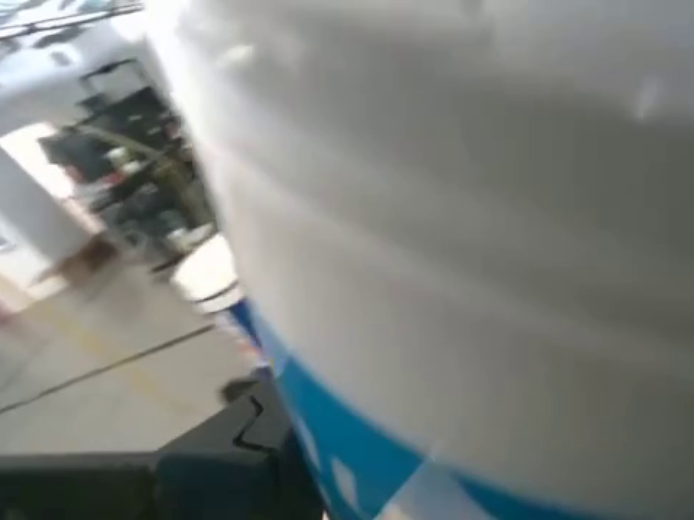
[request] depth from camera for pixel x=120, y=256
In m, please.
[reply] Approximately 5.576 m
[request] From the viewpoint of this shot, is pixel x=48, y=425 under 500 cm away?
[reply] Yes
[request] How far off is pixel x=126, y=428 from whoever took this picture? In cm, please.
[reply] Approximately 271.0 cm
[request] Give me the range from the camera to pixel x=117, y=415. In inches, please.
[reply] Approximately 114.4 in
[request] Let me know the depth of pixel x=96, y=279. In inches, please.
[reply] Approximately 218.6 in
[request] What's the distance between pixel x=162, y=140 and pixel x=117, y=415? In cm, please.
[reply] Approximately 261.2 cm
